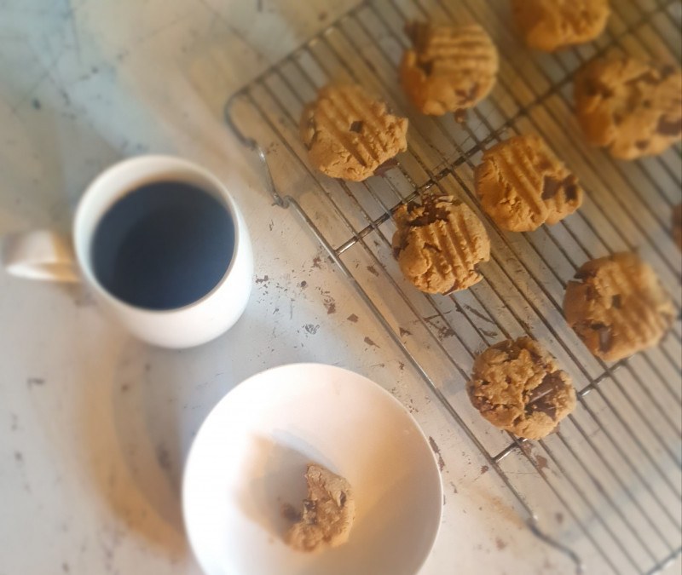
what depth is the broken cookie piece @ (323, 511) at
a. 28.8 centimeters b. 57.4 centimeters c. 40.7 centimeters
c. 40.7 centimeters
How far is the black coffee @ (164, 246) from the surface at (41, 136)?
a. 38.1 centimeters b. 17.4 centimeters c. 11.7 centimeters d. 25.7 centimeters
c. 11.7 centimeters
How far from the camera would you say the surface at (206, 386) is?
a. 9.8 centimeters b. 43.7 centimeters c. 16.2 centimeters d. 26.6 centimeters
b. 43.7 centimeters
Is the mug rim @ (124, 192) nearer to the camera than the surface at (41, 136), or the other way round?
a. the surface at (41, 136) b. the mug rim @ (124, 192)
b. the mug rim @ (124, 192)
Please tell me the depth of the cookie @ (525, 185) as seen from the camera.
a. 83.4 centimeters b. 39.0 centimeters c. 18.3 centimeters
b. 39.0 centimeters
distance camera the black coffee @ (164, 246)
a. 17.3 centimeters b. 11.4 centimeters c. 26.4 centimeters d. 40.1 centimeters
d. 40.1 centimeters
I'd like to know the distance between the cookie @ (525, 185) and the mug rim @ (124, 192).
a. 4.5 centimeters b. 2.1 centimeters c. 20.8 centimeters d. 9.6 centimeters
c. 20.8 centimeters
